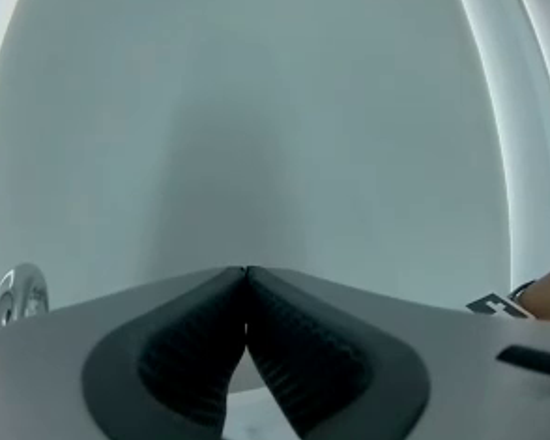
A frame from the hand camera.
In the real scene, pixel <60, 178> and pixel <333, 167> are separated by 56.1 cm, point to point.
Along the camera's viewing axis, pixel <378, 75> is 67.7 cm out.
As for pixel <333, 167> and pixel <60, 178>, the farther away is pixel <333, 167>.
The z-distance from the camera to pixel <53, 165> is 42.2 cm.
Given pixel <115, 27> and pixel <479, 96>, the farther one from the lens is pixel <479, 96>.
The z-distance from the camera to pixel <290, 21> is 57.4 cm.
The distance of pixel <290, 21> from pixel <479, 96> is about 79.0 cm.
